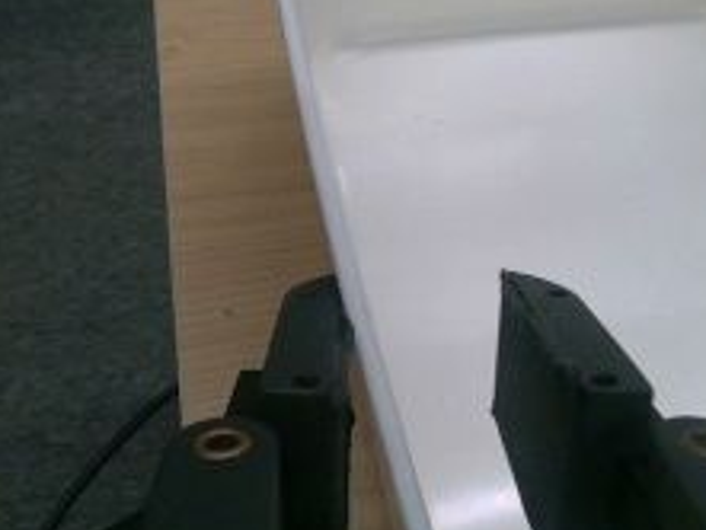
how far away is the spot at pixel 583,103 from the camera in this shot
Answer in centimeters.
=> 25.1
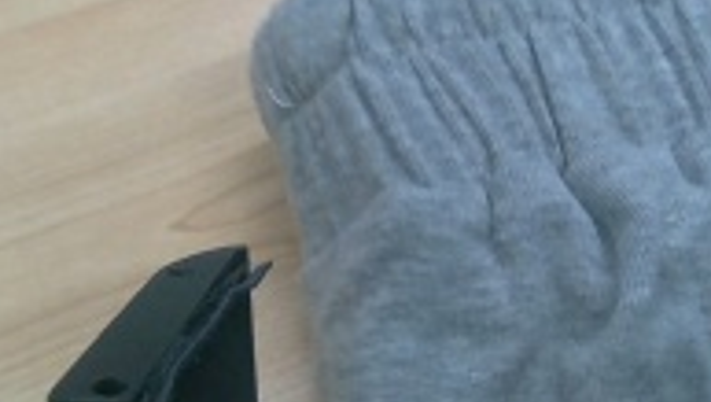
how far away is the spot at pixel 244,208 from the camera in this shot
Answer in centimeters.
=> 15.6
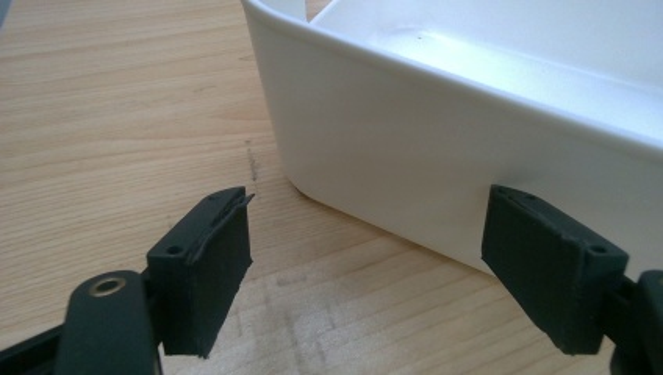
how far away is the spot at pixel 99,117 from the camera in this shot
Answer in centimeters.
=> 19.7
